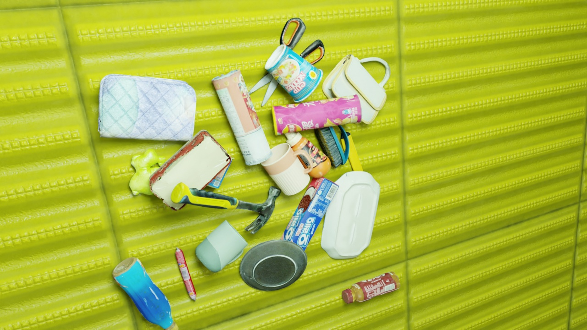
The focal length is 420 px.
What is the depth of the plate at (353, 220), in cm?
117.4
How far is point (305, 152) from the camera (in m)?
1.04
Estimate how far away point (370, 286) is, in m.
1.22
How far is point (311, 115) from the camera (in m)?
0.98
